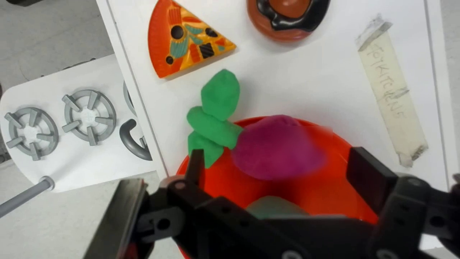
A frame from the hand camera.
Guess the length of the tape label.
0.124 m.

